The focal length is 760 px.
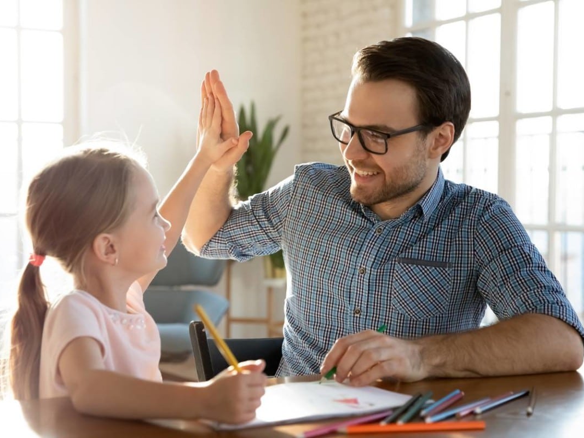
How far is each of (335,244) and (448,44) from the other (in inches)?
110

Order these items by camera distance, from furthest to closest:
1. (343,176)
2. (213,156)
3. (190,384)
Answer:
1. (343,176)
2. (213,156)
3. (190,384)

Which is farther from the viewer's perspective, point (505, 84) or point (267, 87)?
point (267, 87)

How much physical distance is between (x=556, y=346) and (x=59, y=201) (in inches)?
41.0

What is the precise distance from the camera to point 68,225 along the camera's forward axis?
1372 millimetres

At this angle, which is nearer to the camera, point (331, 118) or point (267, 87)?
point (331, 118)

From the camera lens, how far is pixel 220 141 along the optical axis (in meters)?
1.95

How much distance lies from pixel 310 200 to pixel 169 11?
357cm

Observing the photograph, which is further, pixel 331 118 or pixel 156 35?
pixel 156 35

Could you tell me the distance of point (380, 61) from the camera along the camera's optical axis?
80.0 inches

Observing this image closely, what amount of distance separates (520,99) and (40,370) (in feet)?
11.0

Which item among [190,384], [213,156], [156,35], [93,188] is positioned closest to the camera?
[190,384]

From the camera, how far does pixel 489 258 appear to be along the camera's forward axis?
1913 millimetres

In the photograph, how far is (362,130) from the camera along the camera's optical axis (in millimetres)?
2041

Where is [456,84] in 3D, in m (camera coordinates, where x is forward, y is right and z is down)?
(2.09, 0.45, -0.37)

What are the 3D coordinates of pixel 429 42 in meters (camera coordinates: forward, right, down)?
(2.03, 0.37, -0.47)

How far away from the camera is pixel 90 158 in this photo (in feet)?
4.63

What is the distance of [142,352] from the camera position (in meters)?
1.41

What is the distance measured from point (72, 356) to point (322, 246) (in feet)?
3.41

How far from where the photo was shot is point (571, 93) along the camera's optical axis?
3818 millimetres

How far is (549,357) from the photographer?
5.19ft

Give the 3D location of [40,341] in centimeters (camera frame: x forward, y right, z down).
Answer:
(136, -45, 22)

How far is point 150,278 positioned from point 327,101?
3.99 m
